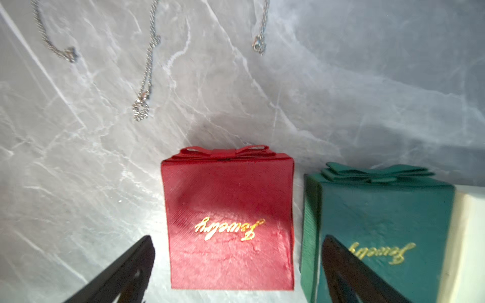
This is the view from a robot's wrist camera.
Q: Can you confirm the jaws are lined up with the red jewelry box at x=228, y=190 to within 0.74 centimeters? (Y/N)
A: N.
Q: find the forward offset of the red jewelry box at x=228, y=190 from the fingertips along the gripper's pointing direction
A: 23 millimeters.
